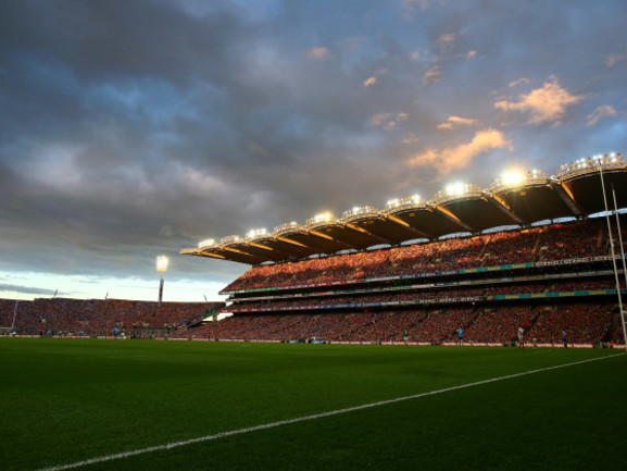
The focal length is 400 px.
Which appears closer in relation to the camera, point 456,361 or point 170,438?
point 170,438

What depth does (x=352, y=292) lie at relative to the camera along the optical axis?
56.0 metres

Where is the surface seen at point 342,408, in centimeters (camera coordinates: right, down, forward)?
(48, 280, 650)

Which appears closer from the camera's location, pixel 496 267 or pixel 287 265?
pixel 496 267

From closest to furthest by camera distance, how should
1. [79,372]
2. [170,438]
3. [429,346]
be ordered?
[170,438]
[79,372]
[429,346]

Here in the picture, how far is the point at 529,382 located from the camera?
379 inches

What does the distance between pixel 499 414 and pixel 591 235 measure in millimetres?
43839

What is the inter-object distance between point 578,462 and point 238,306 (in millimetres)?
69997

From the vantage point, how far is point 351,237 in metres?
57.8

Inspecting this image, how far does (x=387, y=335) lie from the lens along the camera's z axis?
1742 inches

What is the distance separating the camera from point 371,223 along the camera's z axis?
5096 cm

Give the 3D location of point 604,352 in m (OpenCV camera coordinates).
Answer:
(16.88, 6.80, 22.99)

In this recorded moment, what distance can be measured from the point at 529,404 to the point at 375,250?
5537 cm

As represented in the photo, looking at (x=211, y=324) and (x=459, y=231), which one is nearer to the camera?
(x=459, y=231)

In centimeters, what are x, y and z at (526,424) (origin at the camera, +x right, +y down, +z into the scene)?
(282, 250, 527)

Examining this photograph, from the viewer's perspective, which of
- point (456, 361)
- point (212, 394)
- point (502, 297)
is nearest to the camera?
point (212, 394)

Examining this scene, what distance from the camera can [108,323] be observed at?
69.2m

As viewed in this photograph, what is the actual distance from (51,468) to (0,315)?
3071 inches

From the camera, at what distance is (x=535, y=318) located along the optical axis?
125ft

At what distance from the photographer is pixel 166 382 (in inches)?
397

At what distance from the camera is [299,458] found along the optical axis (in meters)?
3.85

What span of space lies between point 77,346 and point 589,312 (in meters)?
42.6

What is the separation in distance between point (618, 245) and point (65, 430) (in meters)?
45.8
